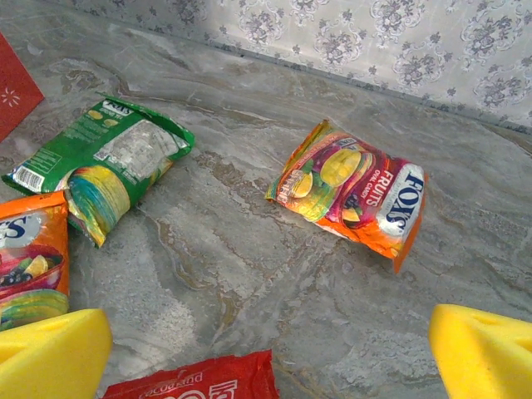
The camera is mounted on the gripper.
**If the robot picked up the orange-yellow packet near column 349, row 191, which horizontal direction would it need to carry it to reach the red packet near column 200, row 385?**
left

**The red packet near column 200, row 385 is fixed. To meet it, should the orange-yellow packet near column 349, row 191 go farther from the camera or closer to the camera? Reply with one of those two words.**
closer

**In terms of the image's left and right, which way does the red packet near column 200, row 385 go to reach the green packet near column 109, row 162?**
left

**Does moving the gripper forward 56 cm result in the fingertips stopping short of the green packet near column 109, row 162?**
nope

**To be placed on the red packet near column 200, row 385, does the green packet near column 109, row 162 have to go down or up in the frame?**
down

